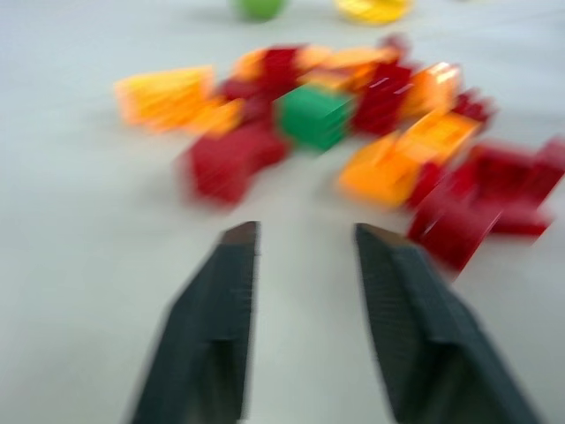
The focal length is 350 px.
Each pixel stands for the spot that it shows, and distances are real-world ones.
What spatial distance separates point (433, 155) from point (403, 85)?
75mm

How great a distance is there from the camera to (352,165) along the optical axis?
20.0 centimetres

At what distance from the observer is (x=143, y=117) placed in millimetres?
246

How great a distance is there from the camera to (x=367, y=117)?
0.246 meters

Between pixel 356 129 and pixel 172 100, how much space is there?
0.426ft

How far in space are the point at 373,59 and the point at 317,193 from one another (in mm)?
132

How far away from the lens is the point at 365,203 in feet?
0.634

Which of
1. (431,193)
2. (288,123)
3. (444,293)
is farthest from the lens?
(288,123)

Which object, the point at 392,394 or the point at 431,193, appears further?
the point at 431,193

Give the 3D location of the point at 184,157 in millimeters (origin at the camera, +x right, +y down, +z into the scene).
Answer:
(-52, -29, 186)

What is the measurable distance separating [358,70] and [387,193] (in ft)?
0.396

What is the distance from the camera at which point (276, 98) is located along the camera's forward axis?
0.860 ft

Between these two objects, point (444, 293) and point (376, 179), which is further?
point (376, 179)

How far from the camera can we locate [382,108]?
0.801ft

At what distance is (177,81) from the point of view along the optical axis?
24.0cm

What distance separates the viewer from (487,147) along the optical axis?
0.201 meters

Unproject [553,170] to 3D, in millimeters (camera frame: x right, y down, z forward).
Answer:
(142, -22, 180)
